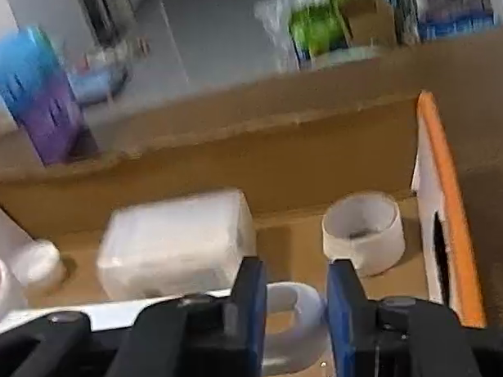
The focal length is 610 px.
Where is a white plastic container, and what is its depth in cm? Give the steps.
Pixel: (177, 247)
Edge pixels: (97, 260), (254, 234)
Size in the image = √((254 - 97)² + (260 - 234)²) = 159 px
Real size ≈ 9.2 cm
Depth = focal length · real size / size in the image = 610 · 9.2 / 159 = 35.3 cm
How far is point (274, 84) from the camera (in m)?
0.592
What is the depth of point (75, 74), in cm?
314.7
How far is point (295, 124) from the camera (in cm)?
36.0
